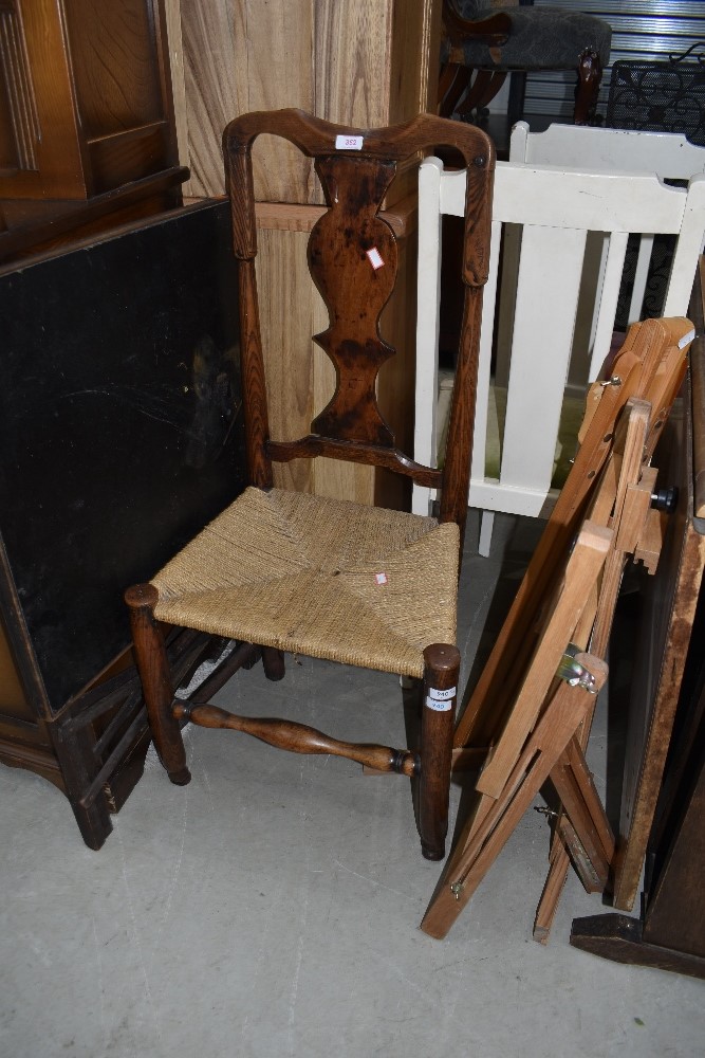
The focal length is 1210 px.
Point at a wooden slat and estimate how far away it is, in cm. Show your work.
Location: (540, 351)
Edge pixels: (534, 512), (555, 229)
Apparent size = √((555 - 534)² + (512 - 229)²) = 284 px
Real size ≈ 47.3 cm
Distance = focal length × real size / apparent size = 1210 × 47.3 / 284 = 201.5 cm
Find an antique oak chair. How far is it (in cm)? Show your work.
Location: (321, 539)
Edge pixels: (305, 750), (369, 131)
Apparent size = √((369 - 305)² + (750 - 131)²) = 622 px
Real size ≈ 94.7 cm
Distance = focal length × real size / apparent size = 1210 × 94.7 / 622 = 184.2 cm
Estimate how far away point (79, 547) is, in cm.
174.4
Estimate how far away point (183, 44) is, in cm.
192.8
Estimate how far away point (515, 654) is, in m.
1.96
